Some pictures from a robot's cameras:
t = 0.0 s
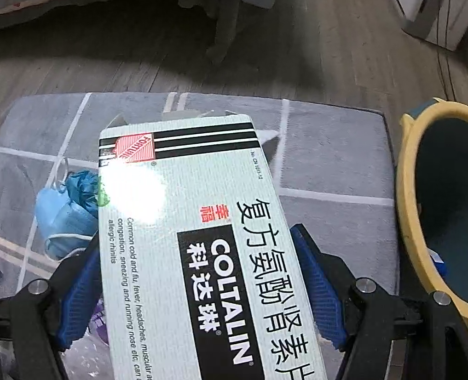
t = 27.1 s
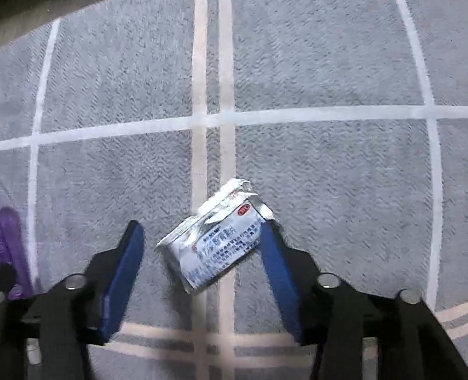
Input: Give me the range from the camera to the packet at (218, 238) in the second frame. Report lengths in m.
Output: 0.13
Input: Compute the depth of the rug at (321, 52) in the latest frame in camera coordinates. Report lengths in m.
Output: 0.14
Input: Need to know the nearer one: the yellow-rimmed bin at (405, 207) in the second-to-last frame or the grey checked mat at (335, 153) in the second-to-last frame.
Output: yellow-rimmed bin
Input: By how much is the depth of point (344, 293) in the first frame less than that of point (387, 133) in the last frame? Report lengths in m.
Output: 0.05
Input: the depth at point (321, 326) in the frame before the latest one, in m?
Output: 0.08
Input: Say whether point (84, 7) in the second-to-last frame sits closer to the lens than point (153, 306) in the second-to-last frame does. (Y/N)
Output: N
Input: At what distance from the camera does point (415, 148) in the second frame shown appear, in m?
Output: 0.13
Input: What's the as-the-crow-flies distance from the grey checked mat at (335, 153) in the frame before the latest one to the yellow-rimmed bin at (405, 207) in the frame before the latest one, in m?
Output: 0.10
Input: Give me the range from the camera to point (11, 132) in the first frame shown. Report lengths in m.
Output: 0.30
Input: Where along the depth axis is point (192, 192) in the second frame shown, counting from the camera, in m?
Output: 0.14
